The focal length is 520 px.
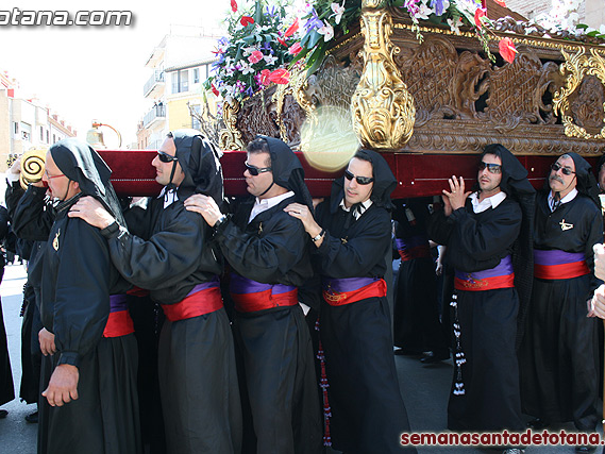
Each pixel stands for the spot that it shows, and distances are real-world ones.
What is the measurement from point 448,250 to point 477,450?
1.37 meters

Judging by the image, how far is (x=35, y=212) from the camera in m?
3.18

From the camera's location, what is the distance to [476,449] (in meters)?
3.49

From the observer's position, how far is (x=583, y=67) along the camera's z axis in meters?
4.15

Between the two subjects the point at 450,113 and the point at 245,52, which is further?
the point at 245,52

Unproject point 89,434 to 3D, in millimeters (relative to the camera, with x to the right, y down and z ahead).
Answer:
(-987, 963, 2421)

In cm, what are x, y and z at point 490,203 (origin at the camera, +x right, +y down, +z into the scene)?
(134, -17, 364)

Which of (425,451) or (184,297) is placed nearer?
(184,297)

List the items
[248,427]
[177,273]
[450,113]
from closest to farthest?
1. [177,273]
2. [248,427]
3. [450,113]

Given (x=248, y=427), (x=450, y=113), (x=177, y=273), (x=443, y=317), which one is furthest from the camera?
(x=443, y=317)

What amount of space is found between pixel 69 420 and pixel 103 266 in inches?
28.5

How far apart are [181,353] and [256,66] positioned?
11.5 feet

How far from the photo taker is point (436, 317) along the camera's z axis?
5505 mm

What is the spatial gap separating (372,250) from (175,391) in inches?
53.4

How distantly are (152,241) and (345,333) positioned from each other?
130cm

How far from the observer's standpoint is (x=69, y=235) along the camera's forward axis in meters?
2.43

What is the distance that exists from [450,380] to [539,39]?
122 inches

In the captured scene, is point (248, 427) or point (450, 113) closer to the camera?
point (248, 427)

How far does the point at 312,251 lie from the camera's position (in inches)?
122

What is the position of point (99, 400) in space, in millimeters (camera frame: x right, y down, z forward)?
(-969, 827, 2487)

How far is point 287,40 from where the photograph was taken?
488cm

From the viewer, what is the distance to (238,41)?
17.2 ft

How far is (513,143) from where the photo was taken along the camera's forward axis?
12.7 ft
